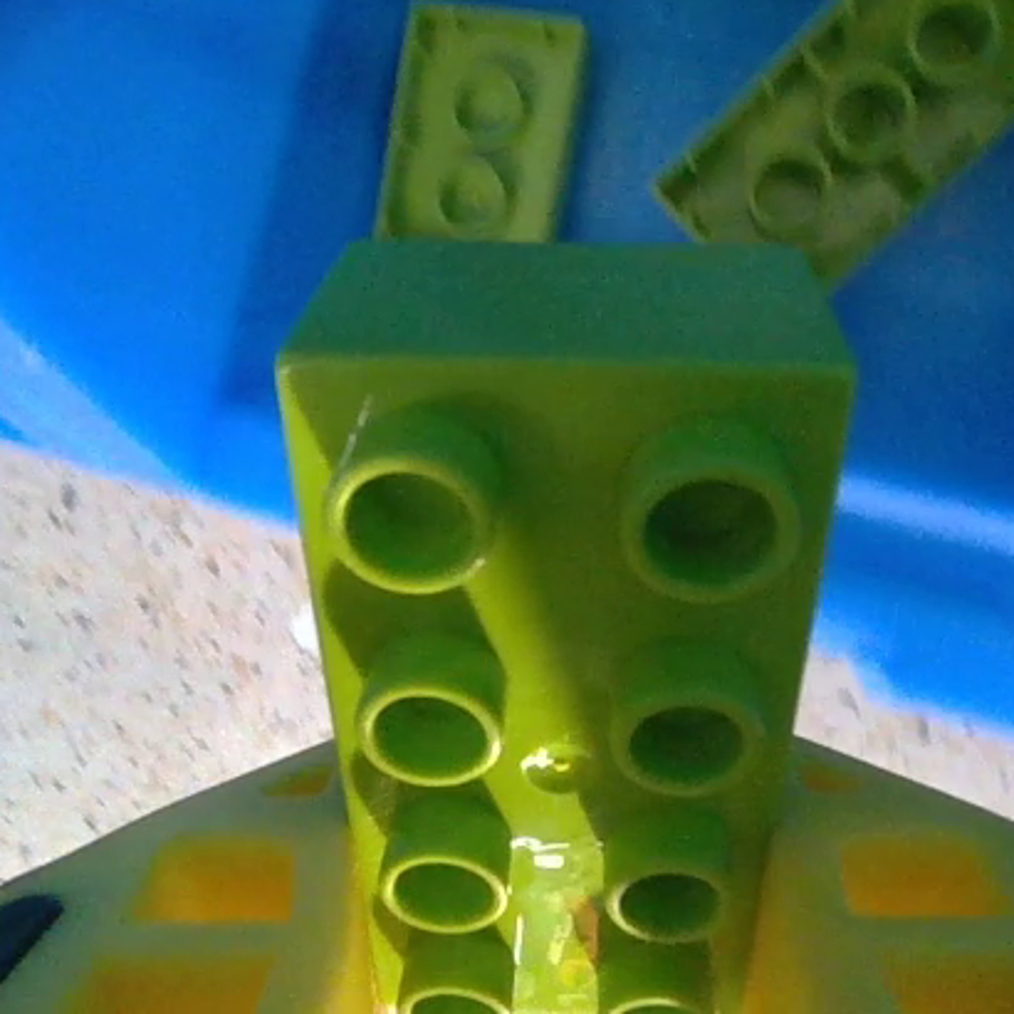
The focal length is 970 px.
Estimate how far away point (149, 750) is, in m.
0.217
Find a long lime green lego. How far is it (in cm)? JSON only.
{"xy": [968, 25], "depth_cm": 14.3}
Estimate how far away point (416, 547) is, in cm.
5.8
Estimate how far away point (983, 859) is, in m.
0.068
